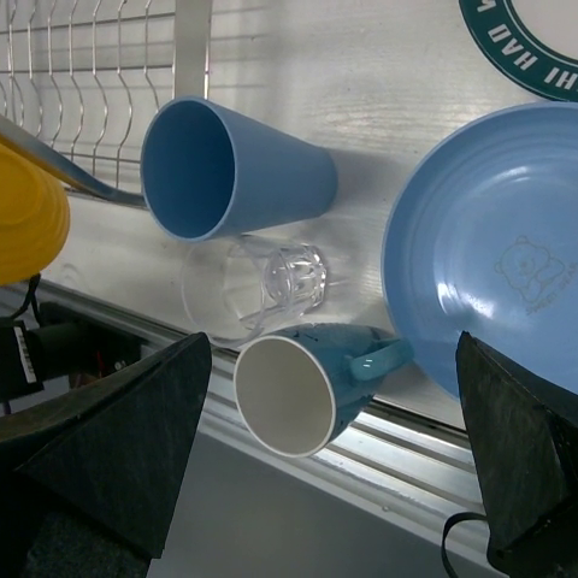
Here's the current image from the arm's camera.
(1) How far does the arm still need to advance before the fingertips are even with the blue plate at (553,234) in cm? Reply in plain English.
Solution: The blue plate lies ahead of the gripper tips, along the gripper axis, by 13.7 cm.
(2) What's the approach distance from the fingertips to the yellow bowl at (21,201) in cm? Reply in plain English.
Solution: The fingertips would draw level with the yellow bowl after a forward move of 18.2 cm.
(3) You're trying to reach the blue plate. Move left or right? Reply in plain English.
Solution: To bring the tool in line with the blue plate, nudge it right.
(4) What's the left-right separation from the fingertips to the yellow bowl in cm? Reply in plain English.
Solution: Measured sideways from the fingers, the position of the yellow bowl is 23.3 cm left.
